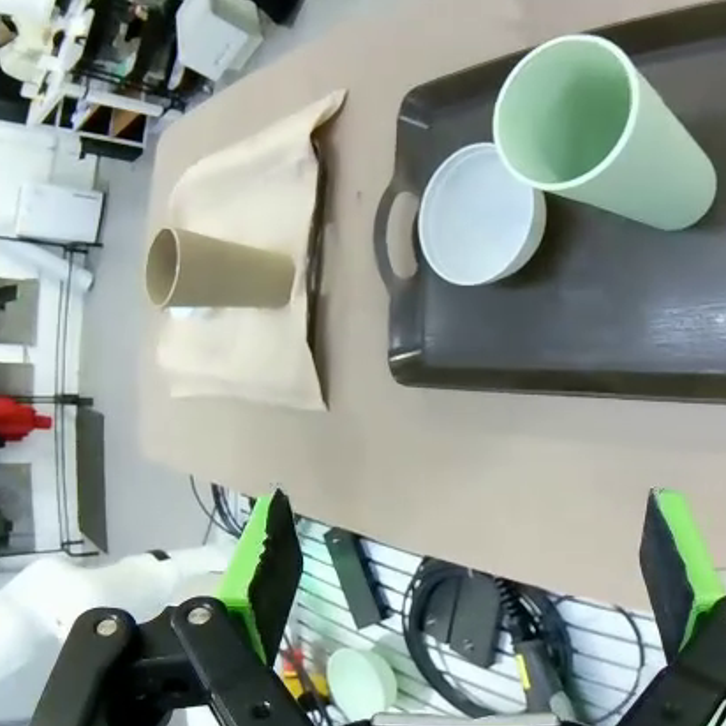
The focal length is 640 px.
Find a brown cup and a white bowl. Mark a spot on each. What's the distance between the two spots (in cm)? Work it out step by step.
Brown cup: pixel (196, 270), depth ~ 61.1 cm
White bowl: pixel (481, 221), depth ~ 53.1 cm
Gap in the image plane ~ 28.8 cm
Depth gap = 61.1 - 53.1 = 8.0 cm
Straight-line distance = sqrt(gap in the image plane**2 + depth gap**2) = sqrt(28.8**2 + 8.0**2) = 29.9 cm
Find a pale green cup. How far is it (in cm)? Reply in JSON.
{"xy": [584, 129], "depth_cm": 38.9}
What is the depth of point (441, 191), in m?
0.525
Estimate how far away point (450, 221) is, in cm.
53.2
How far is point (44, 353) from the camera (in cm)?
349.2
